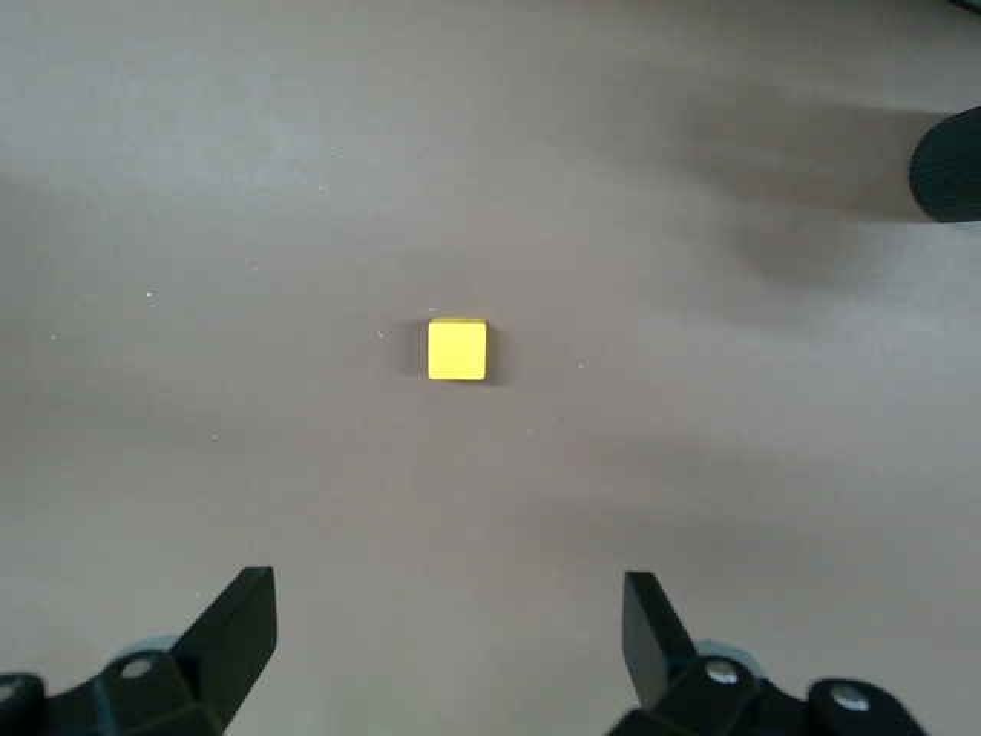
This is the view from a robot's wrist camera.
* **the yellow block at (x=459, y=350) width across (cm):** 5.1
